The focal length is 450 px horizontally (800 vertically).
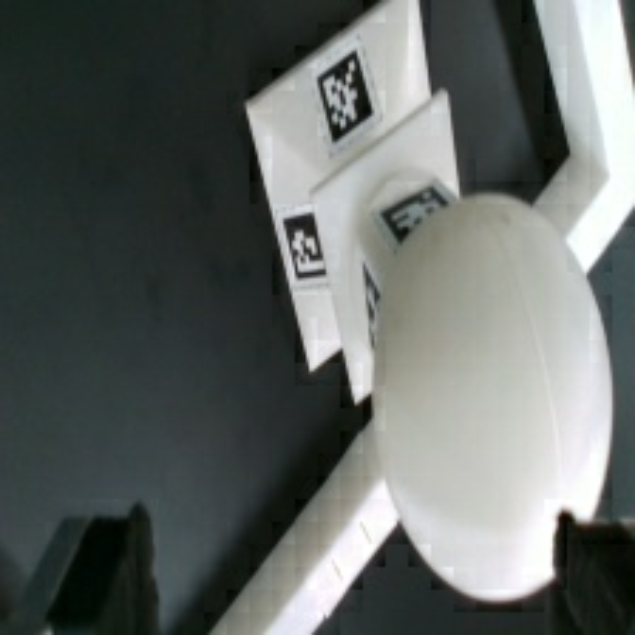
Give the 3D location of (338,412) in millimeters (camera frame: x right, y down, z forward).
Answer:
(10, 34, 266)

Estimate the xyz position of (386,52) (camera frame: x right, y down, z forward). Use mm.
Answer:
(30, -69, 210)

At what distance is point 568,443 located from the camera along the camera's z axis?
0.10 meters

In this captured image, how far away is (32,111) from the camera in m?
0.20

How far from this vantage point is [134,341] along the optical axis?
0.23 metres

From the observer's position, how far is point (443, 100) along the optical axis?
169mm

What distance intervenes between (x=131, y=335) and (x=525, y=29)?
8.81 inches

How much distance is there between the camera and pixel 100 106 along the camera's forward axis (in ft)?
0.66

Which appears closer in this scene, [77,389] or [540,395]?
[540,395]

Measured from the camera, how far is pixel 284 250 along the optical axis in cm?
22.5

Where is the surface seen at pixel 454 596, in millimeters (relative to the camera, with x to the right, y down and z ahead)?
(96, 116, 326)

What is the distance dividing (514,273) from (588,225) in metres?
0.16

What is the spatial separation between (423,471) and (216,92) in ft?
0.48

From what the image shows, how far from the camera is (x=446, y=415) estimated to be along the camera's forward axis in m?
0.11

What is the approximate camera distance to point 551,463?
0.338ft

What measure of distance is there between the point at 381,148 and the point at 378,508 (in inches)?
4.98

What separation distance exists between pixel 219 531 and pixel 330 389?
8.1 centimetres

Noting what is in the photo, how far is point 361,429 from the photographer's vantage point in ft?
0.89

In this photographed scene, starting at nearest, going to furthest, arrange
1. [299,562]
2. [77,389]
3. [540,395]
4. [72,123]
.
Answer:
1. [540,395]
2. [72,123]
3. [77,389]
4. [299,562]

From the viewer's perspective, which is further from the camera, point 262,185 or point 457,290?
point 262,185

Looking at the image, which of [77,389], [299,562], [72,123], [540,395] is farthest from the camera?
[299,562]

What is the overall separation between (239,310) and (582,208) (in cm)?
18.4
